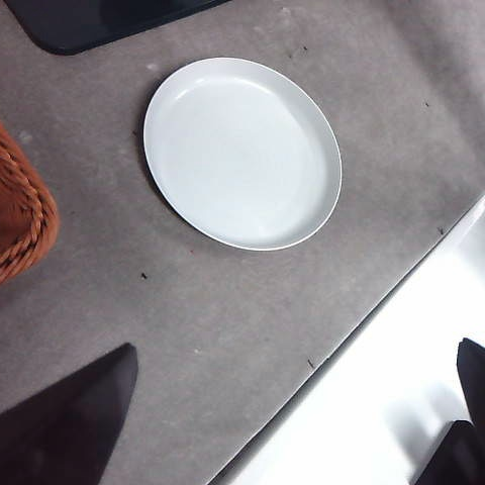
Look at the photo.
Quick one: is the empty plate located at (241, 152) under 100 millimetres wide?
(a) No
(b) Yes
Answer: (a) No
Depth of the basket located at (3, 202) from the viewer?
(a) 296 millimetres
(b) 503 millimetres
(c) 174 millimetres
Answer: (a) 296 millimetres
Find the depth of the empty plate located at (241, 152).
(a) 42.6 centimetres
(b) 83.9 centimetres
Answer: (a) 42.6 centimetres
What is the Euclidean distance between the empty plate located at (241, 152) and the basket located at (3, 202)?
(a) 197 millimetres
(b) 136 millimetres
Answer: (a) 197 millimetres
